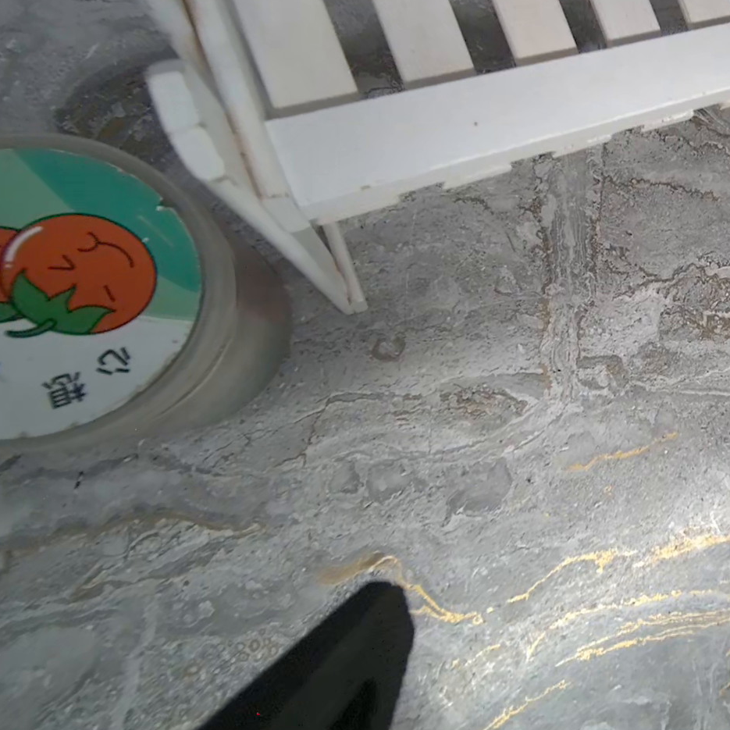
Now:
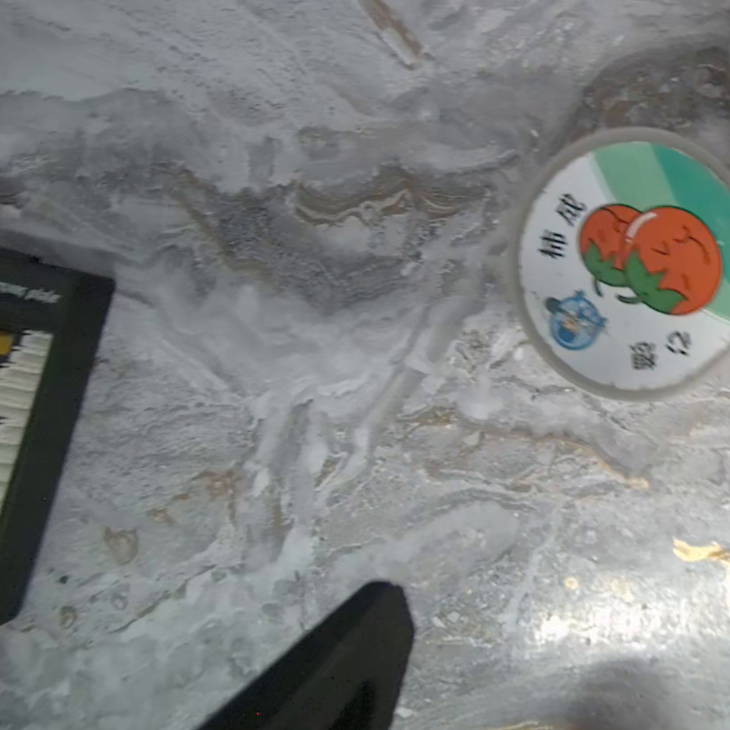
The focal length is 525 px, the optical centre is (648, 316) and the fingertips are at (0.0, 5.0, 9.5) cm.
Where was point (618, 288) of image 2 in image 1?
[6, 323]
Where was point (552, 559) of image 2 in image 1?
[158, 655]
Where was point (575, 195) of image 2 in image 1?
out of view
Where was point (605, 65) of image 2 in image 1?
[80, 81]
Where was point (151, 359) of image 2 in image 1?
out of view
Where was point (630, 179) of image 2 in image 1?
out of view
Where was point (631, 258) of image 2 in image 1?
[17, 286]
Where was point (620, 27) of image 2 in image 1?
[91, 36]
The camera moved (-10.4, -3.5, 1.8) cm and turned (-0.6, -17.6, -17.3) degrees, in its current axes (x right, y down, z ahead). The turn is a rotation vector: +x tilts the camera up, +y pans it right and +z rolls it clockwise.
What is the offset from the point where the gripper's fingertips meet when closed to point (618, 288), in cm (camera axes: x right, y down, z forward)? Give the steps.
Match in image 1: (6, 323)
Lens distortion: small
Corrected for the turn = (6, 323) rotated by (0.6, 17.6, 17.3) degrees = (323, 192)
Parallax in x = 323 − 618 = -295 px
Pixels from centre = 323 − 648 = -325 px
Depth = (focal length × move right − pixels from centre × move ahead) / parallax = (525 × (-10.4) − (-325) × 1.8) / (-295) = (-5460 − (-585)) / (-295) = -4875 / (-295) = 16.5 cm
Right of the camera = (x − centre x) × depth / focal length = (618 − 648) × 16.5 / 525 = -0.9 cm
Down from the camera = (y − centre y) × depth / focal length = (288 − 316) × 16.5 / 525 = -0.9 cm
From the fingertips = (right, down, depth) − fingertips = (-0.9, -0.9, 16.5) − (0.0, 5.0, 9.5) = (-0.9, -5.9, 7.0) cm
Between the fingers? no
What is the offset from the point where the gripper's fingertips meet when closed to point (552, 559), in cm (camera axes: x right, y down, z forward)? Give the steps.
Match in image 1: (158, 655)
Lens distortion: small
Corrected for the turn = (158, 655) rotated by (0.6, 17.6, 17.3) degrees = (342, 473)
Parallax in x = 342 − 552 = -210 px
Pixels from centre = 342 − 648 = -306 px
Depth = (focal length × move right − pixels from centre × move ahead) / parallax = (525 × (-10.4) − (-306) × 1.8) / (-210) = (-5460 − (-550.8)) / (-210) = -4909.2 / (-210) = 23.4 cm
Right of the camera ≈ -4.3 cm
Down from the camera ≈ 10.2 cm
From the fingertips = (right, down, depth) − fingertips = (-4.3, 10.2, 23.4) − (0.0, 5.0, 9.5) = (-4.3, 5.2, 13.9) cm
Between the fingers? no
